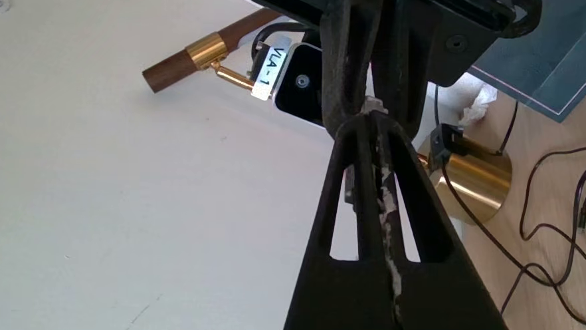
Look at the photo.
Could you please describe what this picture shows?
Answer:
The picture shows a black gripper in front of a plain white surface, with a labelled camera-like device, a brown and brass-coloured rod, a brass-coloured cylinder, and black cables over a light wood-toned surface.
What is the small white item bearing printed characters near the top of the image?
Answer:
A label
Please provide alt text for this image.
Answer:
A black robotic gripper is seen up close against a white surface, with brass-coloured fittings and dark cables nearby.
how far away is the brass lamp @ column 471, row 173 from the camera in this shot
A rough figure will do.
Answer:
585 millimeters
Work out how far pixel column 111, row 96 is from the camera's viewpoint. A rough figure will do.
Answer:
608 millimeters
